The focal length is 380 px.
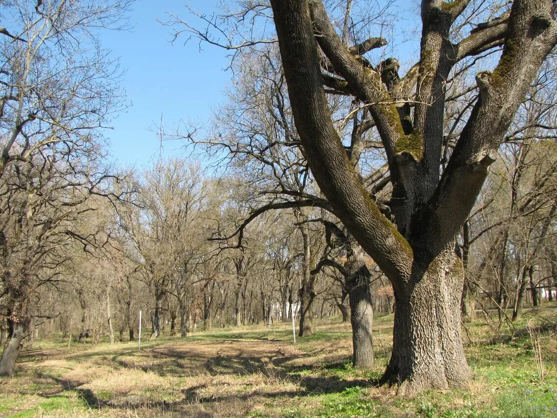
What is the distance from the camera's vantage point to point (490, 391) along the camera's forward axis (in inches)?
189

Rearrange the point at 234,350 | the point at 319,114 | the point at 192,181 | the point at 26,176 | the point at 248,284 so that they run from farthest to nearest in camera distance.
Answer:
the point at 248,284, the point at 192,181, the point at 234,350, the point at 26,176, the point at 319,114

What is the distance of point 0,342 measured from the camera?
24.5m

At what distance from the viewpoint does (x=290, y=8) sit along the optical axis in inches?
172

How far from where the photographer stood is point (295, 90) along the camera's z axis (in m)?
4.67

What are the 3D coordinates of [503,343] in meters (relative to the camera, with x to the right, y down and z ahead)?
(5.56, 3.32, 9.34)

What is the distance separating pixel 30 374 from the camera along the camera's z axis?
14.5 m

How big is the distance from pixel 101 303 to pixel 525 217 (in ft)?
102

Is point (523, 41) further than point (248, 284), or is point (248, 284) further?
point (248, 284)

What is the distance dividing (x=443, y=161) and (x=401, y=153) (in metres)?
2.48

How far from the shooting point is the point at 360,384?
6906 millimetres

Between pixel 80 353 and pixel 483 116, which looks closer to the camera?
pixel 483 116

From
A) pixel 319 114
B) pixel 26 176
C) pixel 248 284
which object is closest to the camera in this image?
pixel 319 114

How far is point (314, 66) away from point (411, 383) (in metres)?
4.48

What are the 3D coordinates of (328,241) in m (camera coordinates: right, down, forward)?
(1.44, 0.93, 10.81)

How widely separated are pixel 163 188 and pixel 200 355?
57.4 feet

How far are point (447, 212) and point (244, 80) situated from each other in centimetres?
962

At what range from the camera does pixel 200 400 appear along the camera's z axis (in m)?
8.19

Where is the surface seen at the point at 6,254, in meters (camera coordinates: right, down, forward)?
(-9.61, 1.60, 13.33)

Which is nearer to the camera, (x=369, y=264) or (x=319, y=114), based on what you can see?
(x=319, y=114)

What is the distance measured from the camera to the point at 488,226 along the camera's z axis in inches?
504

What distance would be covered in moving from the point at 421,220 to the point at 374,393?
8.75 feet

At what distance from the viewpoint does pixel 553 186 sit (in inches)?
393
